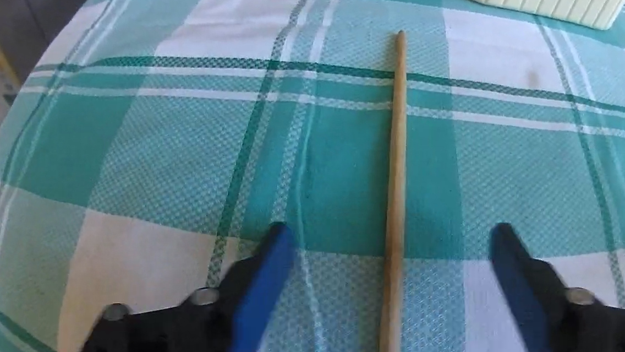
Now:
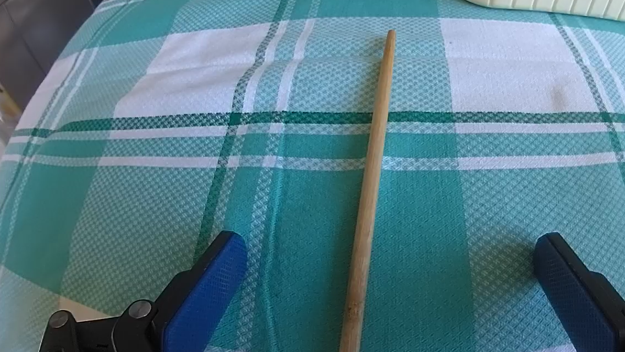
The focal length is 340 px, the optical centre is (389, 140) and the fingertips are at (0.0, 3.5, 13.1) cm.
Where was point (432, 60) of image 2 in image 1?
[435, 39]
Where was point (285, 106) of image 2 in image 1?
[317, 59]
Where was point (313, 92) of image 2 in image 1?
[340, 51]
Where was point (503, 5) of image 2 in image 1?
[495, 4]
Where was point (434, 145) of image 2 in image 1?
[435, 100]
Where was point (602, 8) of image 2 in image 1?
[579, 16]
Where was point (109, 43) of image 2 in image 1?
out of view
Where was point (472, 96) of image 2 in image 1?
[465, 68]
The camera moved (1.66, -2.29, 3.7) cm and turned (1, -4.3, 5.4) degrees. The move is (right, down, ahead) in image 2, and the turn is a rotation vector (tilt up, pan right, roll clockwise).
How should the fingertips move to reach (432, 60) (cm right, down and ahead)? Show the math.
Match in image 1: (435, 39)
Lens distortion: too large to triangulate
Depth ≈ 16.4 cm
Right of the camera = (x − centre x) × depth ÷ focal length = (432 − 389) × 16.4 ÷ 340 = 2.1 cm
Down from the camera = (y − centre y) × depth ÷ focal length = (60 − 140) × 16.4 ÷ 340 = -3.9 cm
Offset = (right, down, depth) − fingertips = (2.1, -3.9, 16.4) − (0.0, 3.5, 13.1) = (2.1, -7.4, 3.3) cm
Between the fingers? no
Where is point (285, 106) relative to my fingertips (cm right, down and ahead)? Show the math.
Match in image 1: (317, 59)
Lens distortion: small
Corrected for the turn = (317, 59) rotated by (-1, 4.3, -5.4) degrees = (337, 72)
Shift in x = 337 − 285 = 52 px
Pixels from centre = 337 − 389 = -52 px
Depth = (focal length × move right − pixels from centre × move ahead) ÷ shift = (340 × 1.66 − (-52) × 3.7) ÷ 52 = (564.4 − (-192.4)) ÷ 52 = 756.8 ÷ 52 = 14.6 cm
Right of the camera ≈ -4.6 cm
Down from the camera ≈ -1.5 cm
Offset = (right, down, depth) − fingertips = (-4.6, -1.5, 14.6) − (0.0, 3.5, 13.1) = (-4.6, -5.0, 1.5) cm
Between the fingers? no
